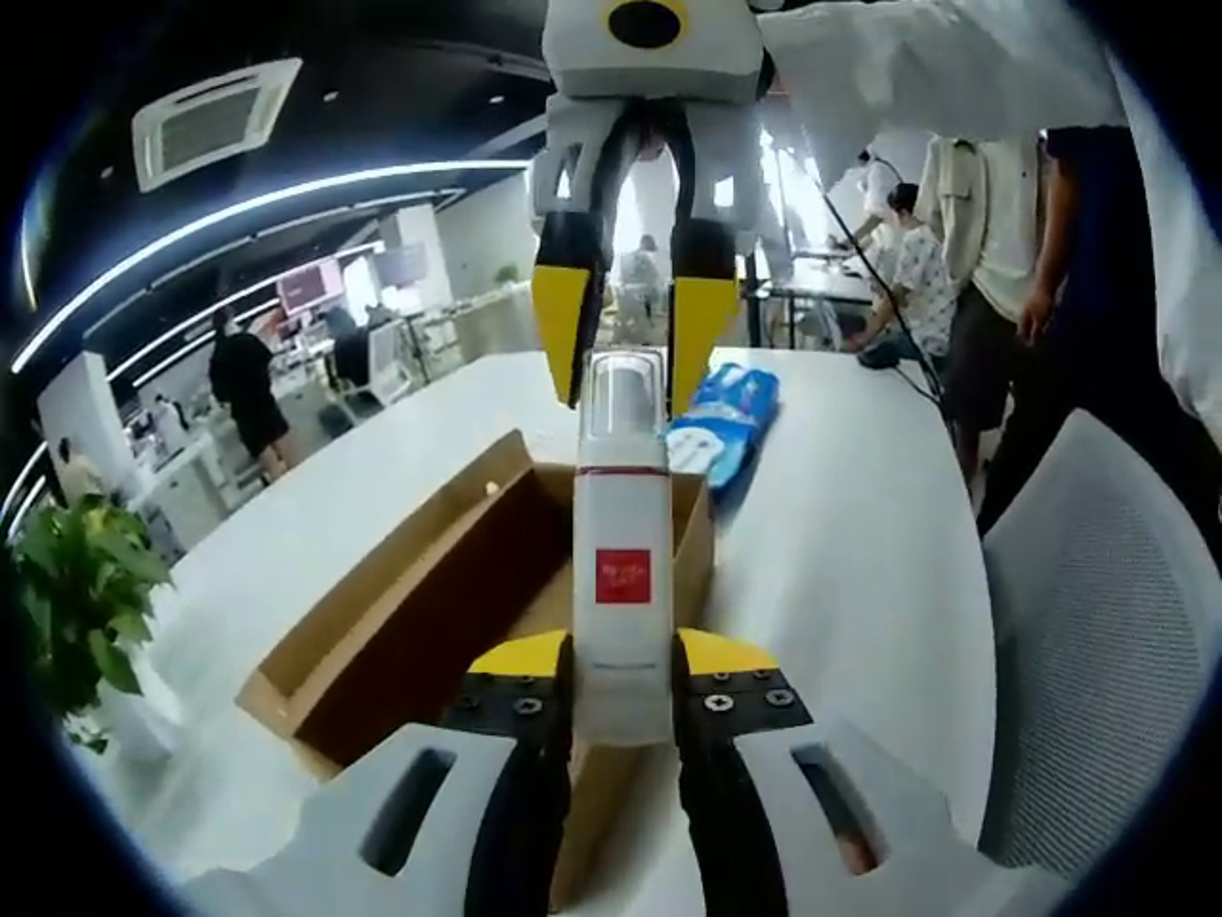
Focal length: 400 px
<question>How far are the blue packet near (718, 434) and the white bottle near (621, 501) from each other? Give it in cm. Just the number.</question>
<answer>33.8</answer>
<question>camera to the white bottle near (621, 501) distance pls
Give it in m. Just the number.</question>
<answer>0.119</answer>
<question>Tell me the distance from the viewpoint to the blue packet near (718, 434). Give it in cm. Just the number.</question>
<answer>43.8</answer>
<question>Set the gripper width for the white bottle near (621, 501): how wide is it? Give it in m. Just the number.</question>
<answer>0.028</answer>
